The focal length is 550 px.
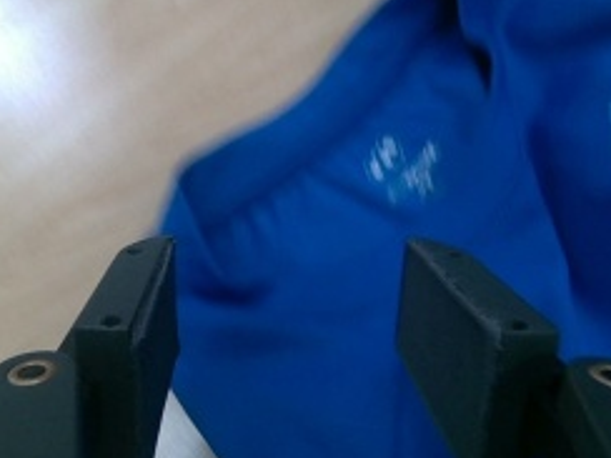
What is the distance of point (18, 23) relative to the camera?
8.56 inches

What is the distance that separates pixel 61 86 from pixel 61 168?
0.040m

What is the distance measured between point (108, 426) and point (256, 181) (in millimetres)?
107

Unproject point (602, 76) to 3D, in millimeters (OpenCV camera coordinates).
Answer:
(95, -49, 189)

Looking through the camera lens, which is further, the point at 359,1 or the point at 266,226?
the point at 359,1

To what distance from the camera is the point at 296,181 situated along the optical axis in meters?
0.171

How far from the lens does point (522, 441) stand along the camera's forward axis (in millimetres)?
74

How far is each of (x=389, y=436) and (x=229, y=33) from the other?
157 millimetres

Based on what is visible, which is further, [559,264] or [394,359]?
[559,264]

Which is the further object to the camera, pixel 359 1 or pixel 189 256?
pixel 359 1

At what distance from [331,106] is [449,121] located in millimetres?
38

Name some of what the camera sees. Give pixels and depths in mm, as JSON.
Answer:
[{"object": "shirt", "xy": [336, 256], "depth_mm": 155}]

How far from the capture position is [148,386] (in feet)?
0.247

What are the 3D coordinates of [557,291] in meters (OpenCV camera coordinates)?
(0.065, 0.017, 0.151)

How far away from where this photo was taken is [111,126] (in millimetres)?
187

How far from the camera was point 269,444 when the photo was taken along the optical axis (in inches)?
4.76

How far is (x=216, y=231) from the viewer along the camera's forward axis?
0.529ft

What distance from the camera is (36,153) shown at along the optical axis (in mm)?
181
